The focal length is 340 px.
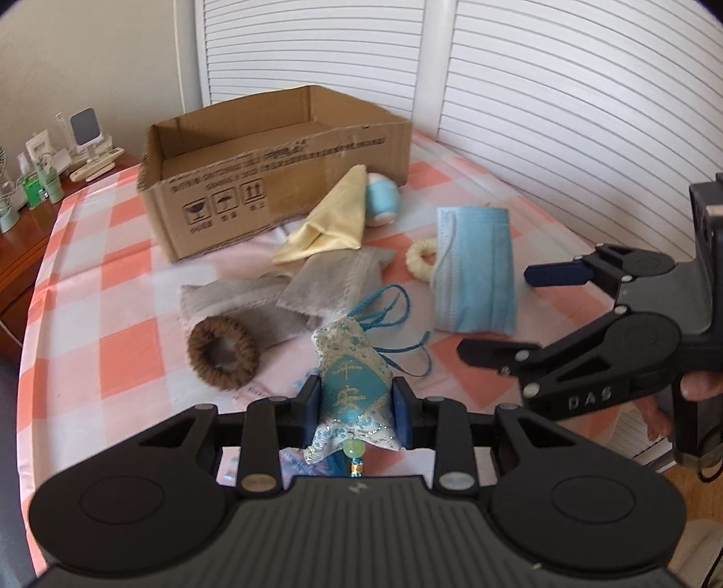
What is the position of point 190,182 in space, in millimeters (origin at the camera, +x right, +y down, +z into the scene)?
(-120, -89, 211)

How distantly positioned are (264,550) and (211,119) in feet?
1.59

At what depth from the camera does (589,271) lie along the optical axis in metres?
0.20

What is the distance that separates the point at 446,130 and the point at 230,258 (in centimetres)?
40.5

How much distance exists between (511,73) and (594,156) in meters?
0.16

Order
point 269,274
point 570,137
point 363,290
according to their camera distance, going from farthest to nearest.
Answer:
point 570,137
point 269,274
point 363,290

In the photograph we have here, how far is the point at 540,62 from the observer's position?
1.015ft

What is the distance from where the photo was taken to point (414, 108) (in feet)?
1.57

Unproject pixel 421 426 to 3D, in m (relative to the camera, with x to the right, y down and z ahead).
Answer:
(0.020, 0.037, 0.096)

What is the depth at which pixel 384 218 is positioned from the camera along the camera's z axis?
0.28 m

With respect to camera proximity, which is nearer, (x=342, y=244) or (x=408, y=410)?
(x=408, y=410)

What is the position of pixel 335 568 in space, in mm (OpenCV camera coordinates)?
(-3, 39, 39)

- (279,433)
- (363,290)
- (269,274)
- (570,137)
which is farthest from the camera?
(570,137)

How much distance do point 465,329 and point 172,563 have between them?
0.21 m

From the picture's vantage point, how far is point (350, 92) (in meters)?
0.56

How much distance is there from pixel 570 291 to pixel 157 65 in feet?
3.55

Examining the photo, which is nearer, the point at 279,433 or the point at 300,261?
the point at 279,433

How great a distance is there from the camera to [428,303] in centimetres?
23.7

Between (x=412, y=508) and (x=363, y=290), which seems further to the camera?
(x=363, y=290)

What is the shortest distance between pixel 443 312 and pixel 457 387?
0.05 m

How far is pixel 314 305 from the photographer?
210 mm

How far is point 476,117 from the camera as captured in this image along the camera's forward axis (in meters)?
0.42

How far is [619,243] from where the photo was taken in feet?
1.25
